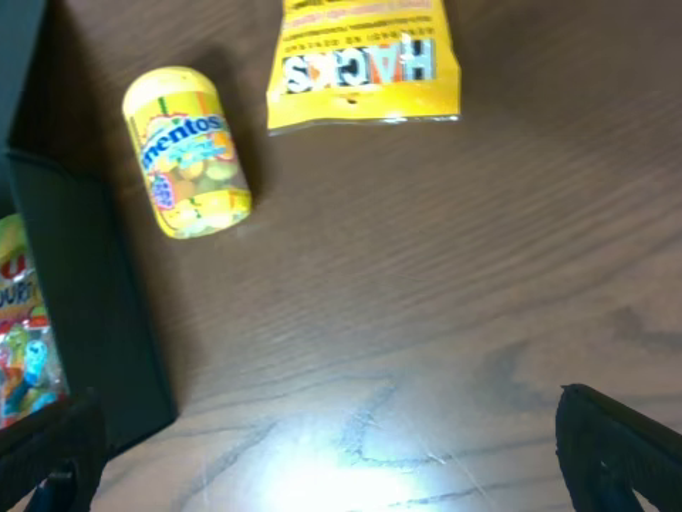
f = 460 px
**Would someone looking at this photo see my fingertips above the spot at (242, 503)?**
Yes.

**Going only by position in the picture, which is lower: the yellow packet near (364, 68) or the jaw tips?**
The jaw tips are lower in the picture.

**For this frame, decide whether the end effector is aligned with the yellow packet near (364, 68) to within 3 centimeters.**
no

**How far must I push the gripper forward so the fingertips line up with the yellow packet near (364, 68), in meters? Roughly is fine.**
About 0.21 meters, forward only.

